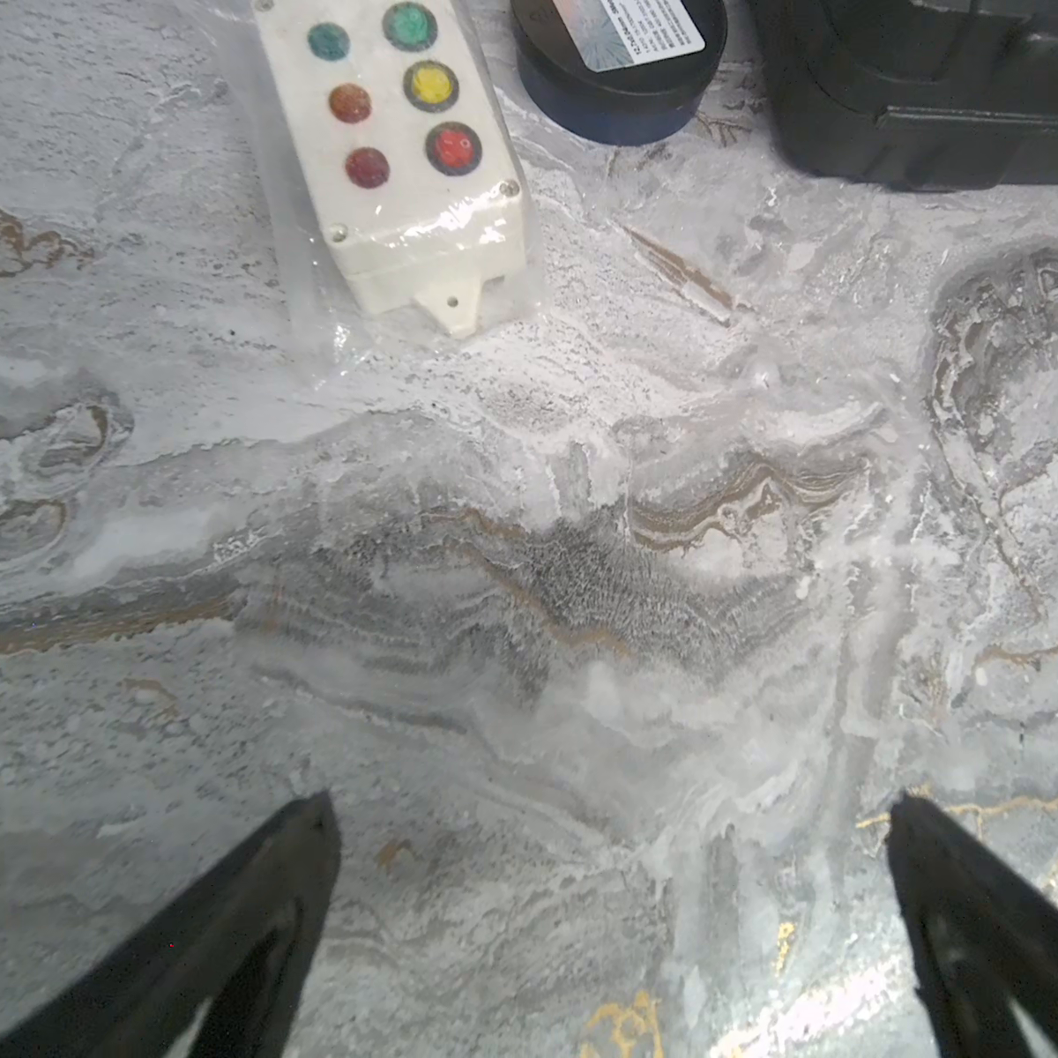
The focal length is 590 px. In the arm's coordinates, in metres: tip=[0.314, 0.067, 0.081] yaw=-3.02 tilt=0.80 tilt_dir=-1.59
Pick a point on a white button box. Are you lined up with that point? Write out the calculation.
White button box: pixel (401, 155)
Where the gripper would land, going straight down: (576, 784)
Gap right in the image ≈ -0.055 m
Gap up in the image ≈ 0.159 m
Image right, in the arm's axes = (cos(yaw), sin(yaw)) = (cos(-3.02), sin(-3.02)) = (-0.993, -0.121)
Image up, in the arm's axes = (-sin(yaw), cos(yaw)) = (0.121, -0.993)
Move = gap right × image right + gap up × image up = -0.055 × (-0.993, -0.121) + 0.159 × (0.121, -0.993) = (0.074, -0.151) m
Goal = tip + move = (0.314, 0.067) + (0.074, -0.151) = (0.388, -0.084) m
Distance to move = √(0.074² + (-0.151)²) = 0.168 m
Lined up (within 0.02 m)? 0.168 ≥ 0.02, so no
